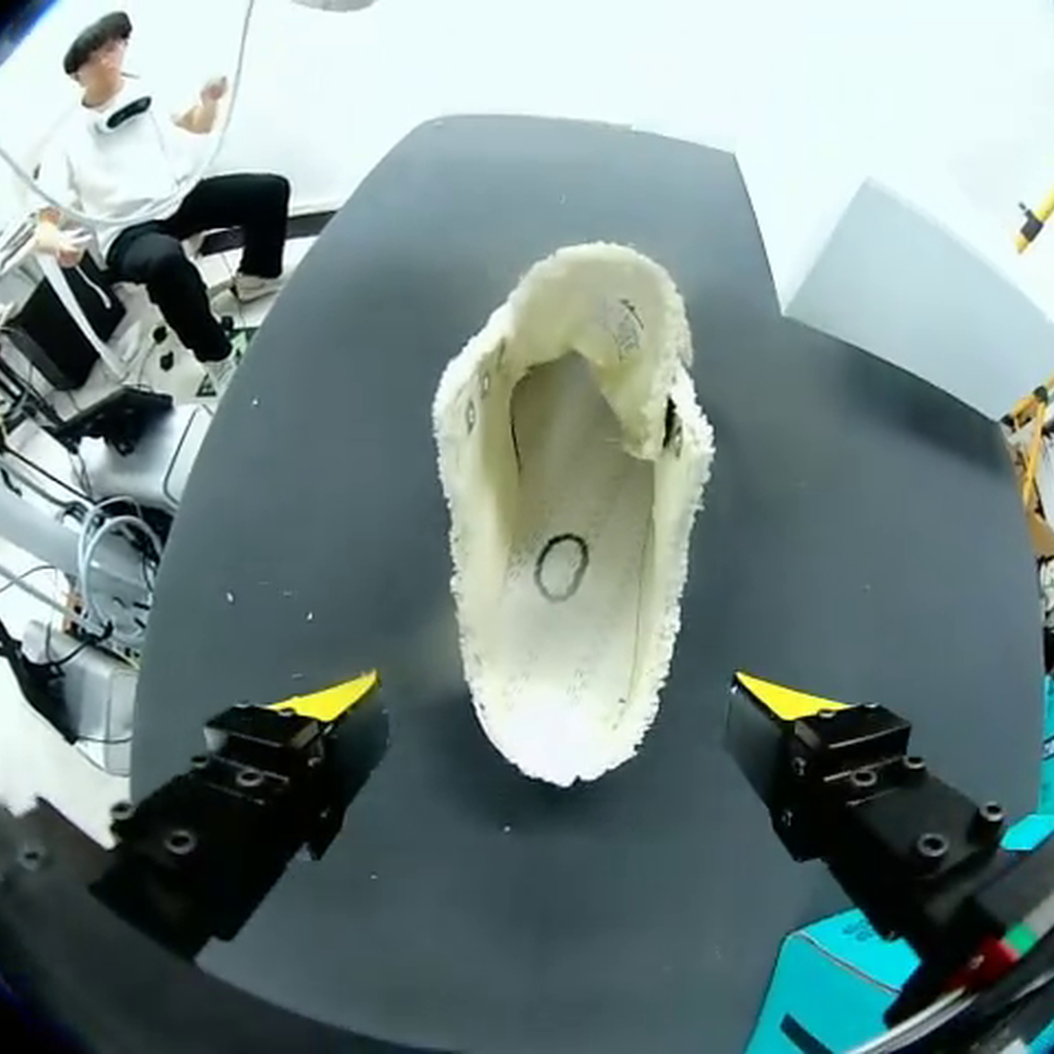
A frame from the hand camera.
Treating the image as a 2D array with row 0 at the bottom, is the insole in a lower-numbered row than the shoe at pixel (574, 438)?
yes

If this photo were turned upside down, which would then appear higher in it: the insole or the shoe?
the insole

